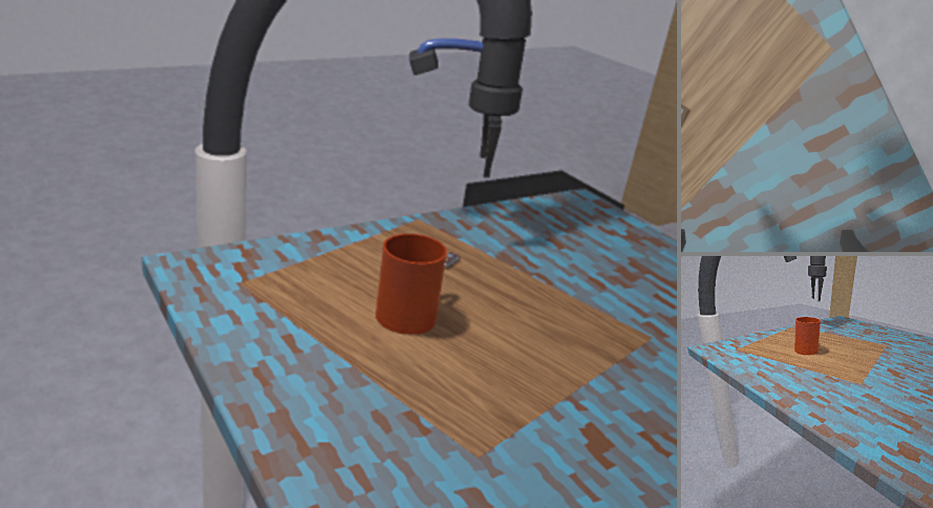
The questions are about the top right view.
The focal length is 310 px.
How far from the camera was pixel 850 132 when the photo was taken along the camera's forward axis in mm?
265

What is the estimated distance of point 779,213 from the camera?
282mm

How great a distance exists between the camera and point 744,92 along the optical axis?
0.805ft

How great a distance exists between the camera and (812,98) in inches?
9.95

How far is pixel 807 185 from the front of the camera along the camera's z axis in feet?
0.906

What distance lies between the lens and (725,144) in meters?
0.257

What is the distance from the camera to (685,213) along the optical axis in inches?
10.77

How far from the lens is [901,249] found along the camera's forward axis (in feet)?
1.004

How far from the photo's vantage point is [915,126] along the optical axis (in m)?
1.282
